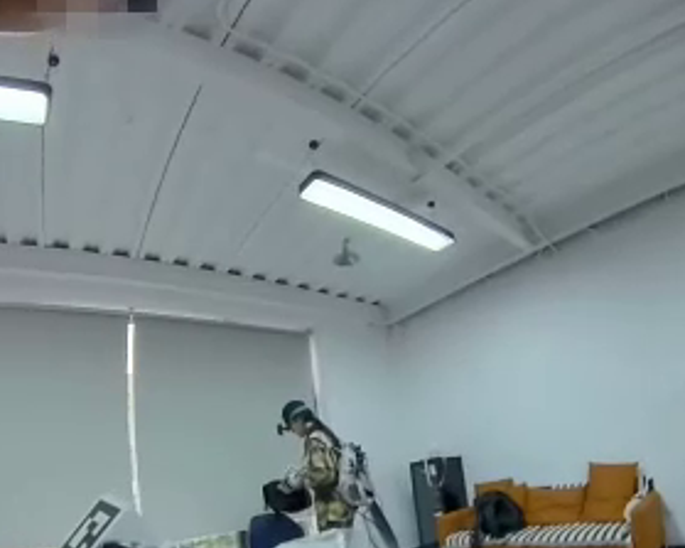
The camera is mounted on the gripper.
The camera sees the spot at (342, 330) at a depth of 4005 mm.
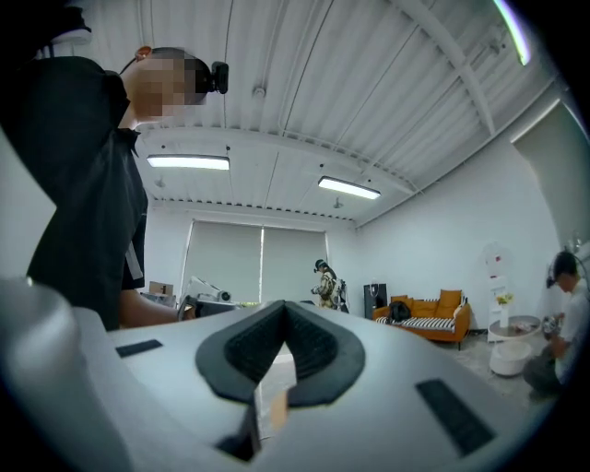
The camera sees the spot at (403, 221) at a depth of 2509 mm.
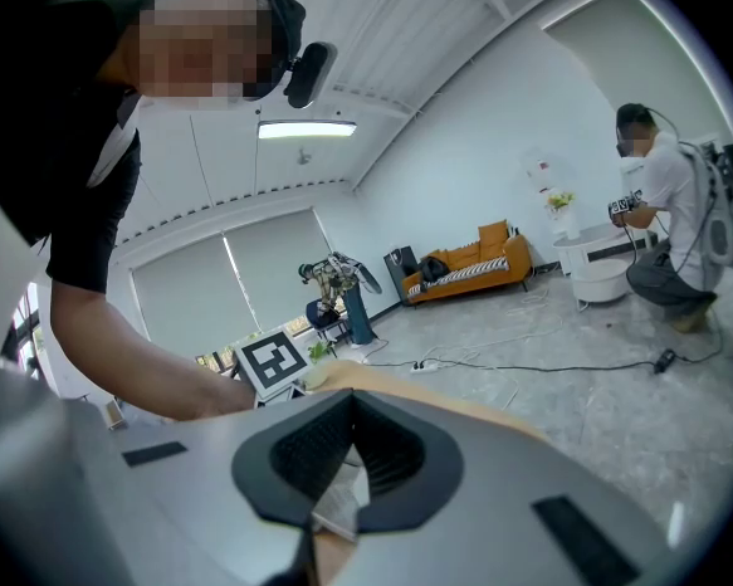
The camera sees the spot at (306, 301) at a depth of 3148 mm.
